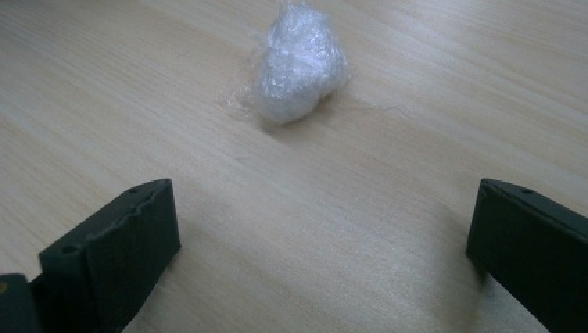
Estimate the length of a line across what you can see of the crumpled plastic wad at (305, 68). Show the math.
True size ≈ 3.2 cm
Opposite edges: (264, 55), (343, 80)
Size in pixels = √((343 − 264)² + (80 − 55)²) = 83 px
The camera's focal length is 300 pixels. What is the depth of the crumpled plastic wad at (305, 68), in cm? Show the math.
Distance = focal length × true size / size in pixels = 300 × 3.2 / 83 = 11.6 cm
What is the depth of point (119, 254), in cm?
6.0
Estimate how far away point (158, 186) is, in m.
0.07
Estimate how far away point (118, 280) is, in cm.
6.1
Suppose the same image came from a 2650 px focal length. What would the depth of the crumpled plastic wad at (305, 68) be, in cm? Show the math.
Distance = focal length × true size / size in pixels = 2650 × 3.2 / 83 = 102.2 cm
